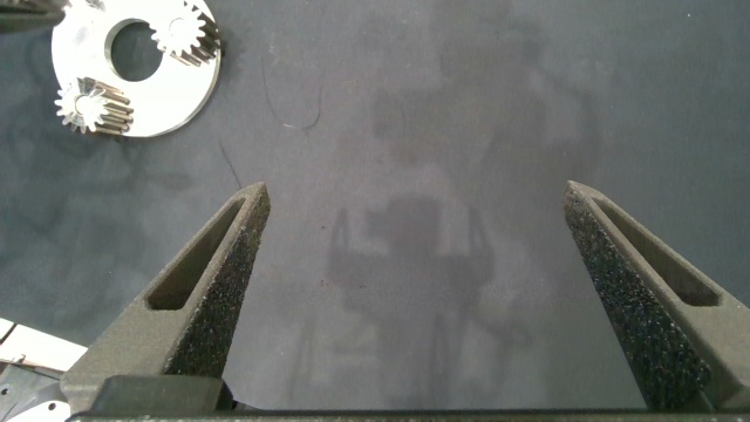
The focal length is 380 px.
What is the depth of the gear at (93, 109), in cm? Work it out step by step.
Actual size: about 3.9 cm
Edge pixels: (92, 132), (95, 80)
Apparent size = sqrt((95 - 92)^2 + (132 - 80)^2) = 52 px
Distance = focal length * actual size / apparent size = 380 * 3.9 / 52 = 28.5 cm
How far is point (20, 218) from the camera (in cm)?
32.6
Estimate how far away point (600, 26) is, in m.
0.294
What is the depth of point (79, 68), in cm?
30.6
